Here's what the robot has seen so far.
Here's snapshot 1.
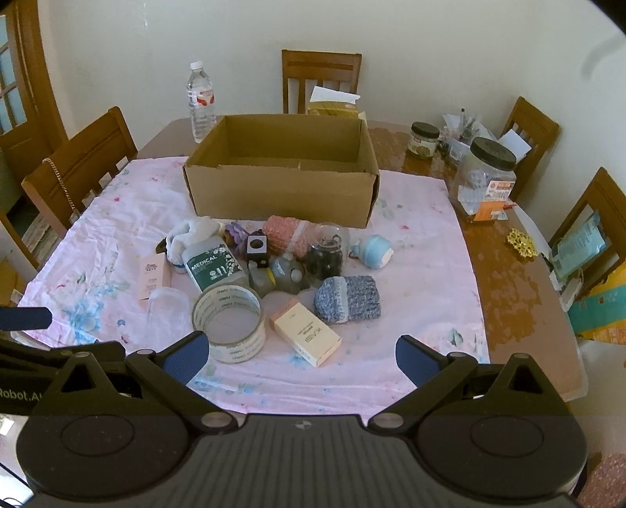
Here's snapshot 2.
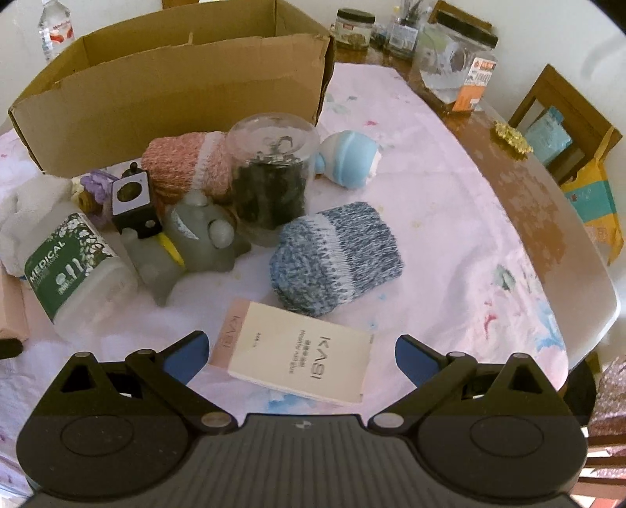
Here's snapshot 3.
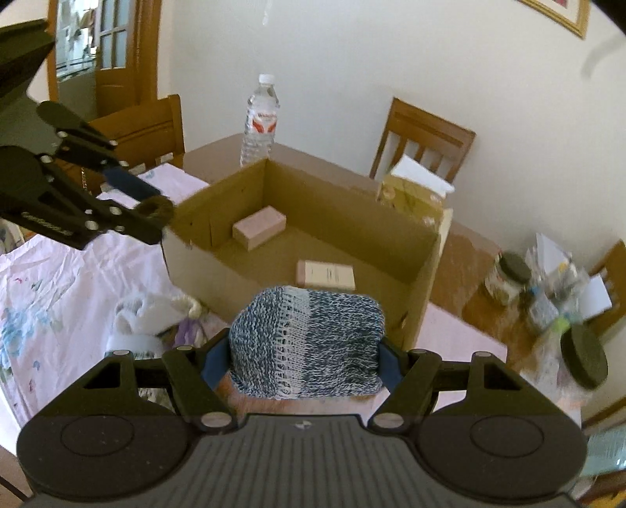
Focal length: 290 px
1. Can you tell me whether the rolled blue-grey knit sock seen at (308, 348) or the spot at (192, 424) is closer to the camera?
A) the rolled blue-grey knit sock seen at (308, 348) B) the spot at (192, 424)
B)
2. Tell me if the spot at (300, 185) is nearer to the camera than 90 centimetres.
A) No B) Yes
B)
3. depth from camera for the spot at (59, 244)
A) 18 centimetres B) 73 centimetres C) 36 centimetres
C)
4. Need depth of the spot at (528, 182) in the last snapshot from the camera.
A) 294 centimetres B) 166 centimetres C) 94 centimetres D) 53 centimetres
C)
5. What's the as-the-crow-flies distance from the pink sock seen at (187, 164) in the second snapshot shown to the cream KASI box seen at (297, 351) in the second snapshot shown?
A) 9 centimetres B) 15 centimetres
B)
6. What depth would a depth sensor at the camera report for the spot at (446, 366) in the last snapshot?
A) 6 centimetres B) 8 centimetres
B)
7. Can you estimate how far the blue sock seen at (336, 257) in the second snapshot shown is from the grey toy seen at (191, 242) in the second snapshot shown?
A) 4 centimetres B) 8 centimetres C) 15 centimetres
B)
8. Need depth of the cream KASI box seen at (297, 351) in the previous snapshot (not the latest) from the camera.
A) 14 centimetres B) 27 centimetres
A)
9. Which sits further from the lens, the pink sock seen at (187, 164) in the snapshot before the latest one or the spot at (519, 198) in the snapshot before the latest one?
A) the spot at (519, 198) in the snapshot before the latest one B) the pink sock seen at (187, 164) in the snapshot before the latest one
A)
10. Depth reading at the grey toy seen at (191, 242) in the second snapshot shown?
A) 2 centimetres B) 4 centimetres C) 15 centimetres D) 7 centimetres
C)
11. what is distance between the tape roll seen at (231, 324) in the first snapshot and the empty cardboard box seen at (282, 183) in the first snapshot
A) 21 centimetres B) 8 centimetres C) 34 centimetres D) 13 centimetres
A)
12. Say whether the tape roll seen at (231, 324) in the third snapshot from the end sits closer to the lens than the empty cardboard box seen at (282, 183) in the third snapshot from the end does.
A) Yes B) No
A)
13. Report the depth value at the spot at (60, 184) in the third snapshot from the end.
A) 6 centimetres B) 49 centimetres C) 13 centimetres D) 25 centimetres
B)
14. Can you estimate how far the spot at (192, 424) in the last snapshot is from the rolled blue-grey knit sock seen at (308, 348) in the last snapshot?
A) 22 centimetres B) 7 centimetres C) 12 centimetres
B)
